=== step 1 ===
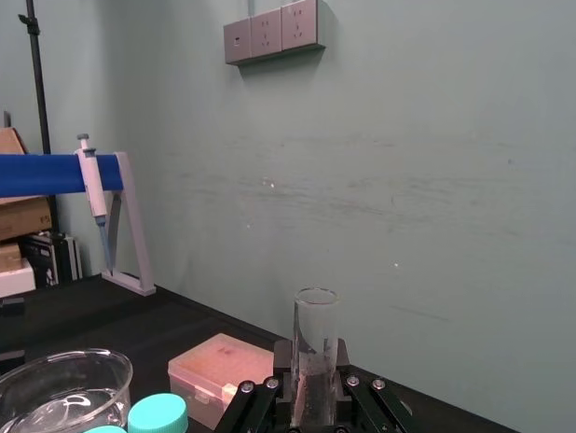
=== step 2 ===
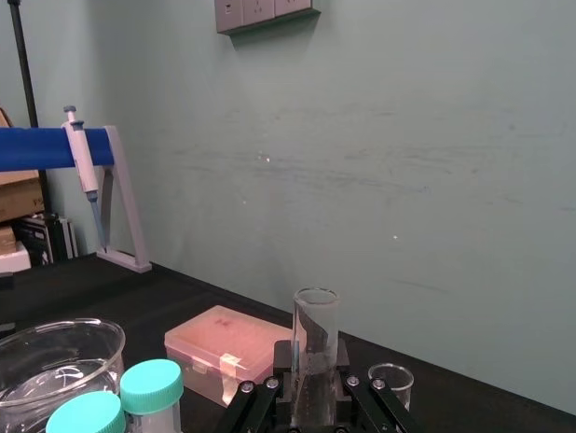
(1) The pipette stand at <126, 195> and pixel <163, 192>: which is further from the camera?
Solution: Comparing how far the pipette stand at <126, 195> and pixel <163, 192> are from the camera, the farther is pixel <163, 192>.
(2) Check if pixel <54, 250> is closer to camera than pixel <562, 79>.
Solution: No
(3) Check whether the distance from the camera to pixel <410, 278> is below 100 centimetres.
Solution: Yes
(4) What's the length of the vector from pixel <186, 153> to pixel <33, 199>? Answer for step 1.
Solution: Straight-line distance, pixel <186, 153> to pixel <33, 199>: 98.6 centimetres.
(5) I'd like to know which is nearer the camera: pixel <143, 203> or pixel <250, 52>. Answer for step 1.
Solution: Looking at pixel <143, 203> and pixel <250, 52>, what sits nearer the lens is pixel <250, 52>.
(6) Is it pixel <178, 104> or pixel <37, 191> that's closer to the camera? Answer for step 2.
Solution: Comparing how far pixel <178, 104> and pixel <37, 191> are from the camera, the nearer is pixel <178, 104>.
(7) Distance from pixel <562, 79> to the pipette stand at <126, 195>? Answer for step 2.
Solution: The actual distance between the pipette stand at <126, 195> and pixel <562, 79> is close to 72.9 centimetres.
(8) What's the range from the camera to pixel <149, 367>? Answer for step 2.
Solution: Pixel <149, 367> sits 21.7 centimetres from the camera.
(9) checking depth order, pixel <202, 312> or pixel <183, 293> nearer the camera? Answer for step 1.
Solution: Of pixel <202, 312> and pixel <183, 293>, the one in front from the camera's view is pixel <202, 312>.
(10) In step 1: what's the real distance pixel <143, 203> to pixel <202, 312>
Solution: Measured in 3D, the distance from pixel <143, 203> to pixel <202, 312> is 74.9 centimetres.
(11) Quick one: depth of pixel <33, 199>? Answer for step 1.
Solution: Pixel <33, 199> sits 160.3 centimetres from the camera.
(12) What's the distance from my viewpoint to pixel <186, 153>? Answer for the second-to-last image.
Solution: Seen from the camera, pixel <186, 153> lies at a depth of 107.8 centimetres.
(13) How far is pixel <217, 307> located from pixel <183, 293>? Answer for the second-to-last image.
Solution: Going straight from pixel <217, 307> to pixel <183, 293> covers 16.2 centimetres.
